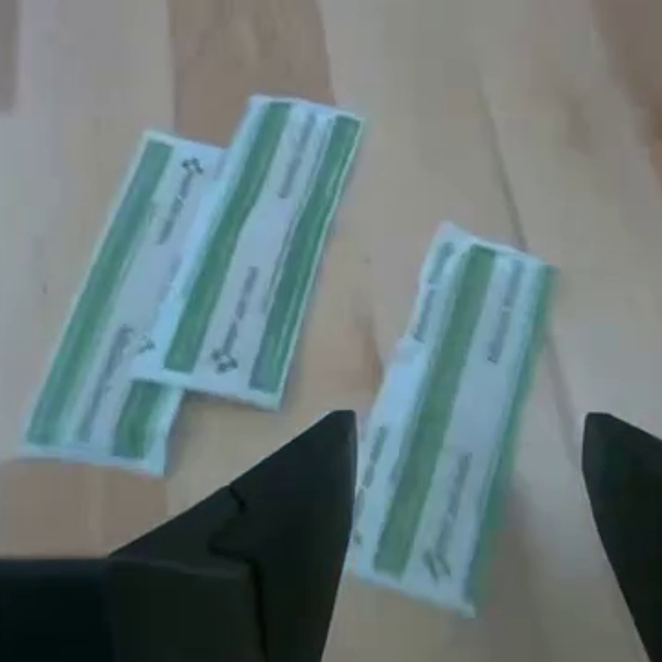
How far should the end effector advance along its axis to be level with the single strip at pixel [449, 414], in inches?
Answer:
1.2 in
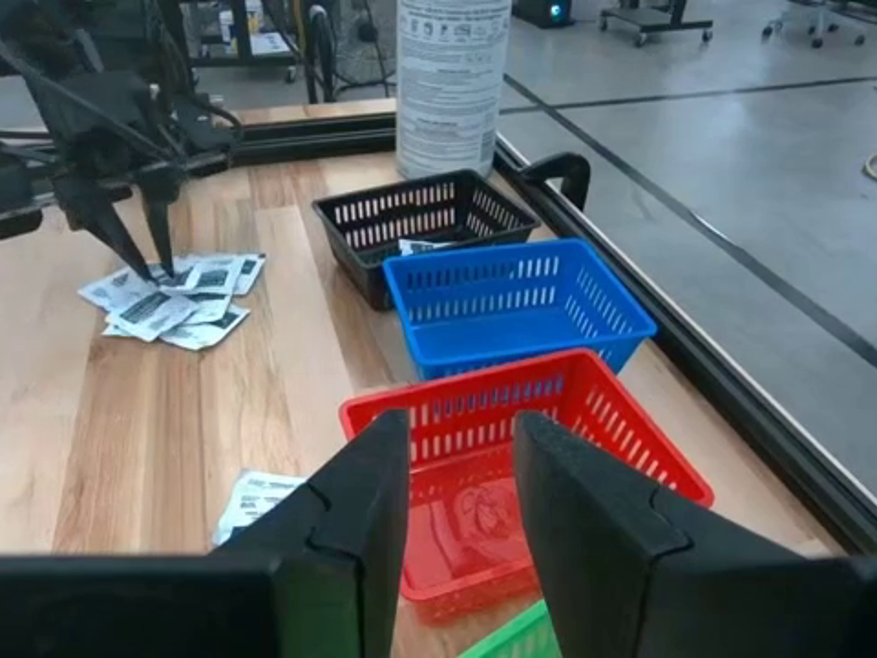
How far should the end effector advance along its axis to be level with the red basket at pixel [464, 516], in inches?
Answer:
6.6 in
